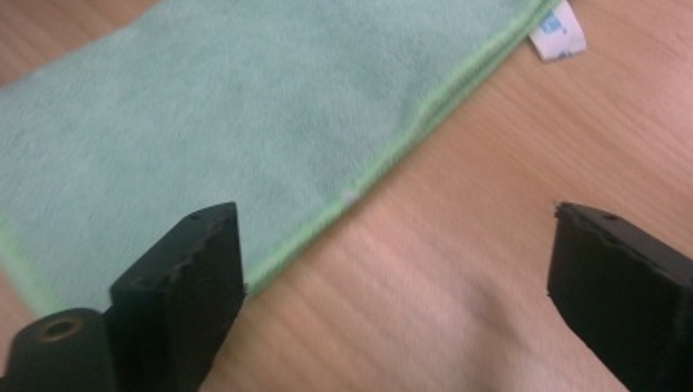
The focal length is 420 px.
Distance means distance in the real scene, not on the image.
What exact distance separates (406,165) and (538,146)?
0.049 metres

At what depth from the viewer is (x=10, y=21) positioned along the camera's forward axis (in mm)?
188

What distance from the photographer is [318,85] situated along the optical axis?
15.6cm

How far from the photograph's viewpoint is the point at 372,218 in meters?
0.139

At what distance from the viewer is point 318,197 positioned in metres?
0.142

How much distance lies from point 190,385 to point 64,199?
0.316ft

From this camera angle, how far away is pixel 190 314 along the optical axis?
7.1 centimetres

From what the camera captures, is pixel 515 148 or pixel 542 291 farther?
pixel 515 148

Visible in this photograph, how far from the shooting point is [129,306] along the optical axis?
63 millimetres

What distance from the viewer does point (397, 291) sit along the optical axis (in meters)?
0.128

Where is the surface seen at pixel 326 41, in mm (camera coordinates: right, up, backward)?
(-8, 60, -162)

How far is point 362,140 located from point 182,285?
0.094 m

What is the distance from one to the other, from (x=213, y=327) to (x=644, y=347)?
7.7 cm

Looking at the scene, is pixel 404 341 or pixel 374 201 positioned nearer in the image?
pixel 404 341

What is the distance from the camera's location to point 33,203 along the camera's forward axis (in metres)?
0.133

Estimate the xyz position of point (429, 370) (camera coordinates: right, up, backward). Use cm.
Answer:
(2.4, -5.0, -11.8)

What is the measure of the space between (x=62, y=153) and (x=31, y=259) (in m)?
0.037

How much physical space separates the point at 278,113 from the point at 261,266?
0.057 meters

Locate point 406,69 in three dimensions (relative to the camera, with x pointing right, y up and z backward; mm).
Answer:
(23, 48, -158)

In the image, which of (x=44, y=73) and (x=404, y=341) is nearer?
(x=404, y=341)

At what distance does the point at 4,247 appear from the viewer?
0.126 metres
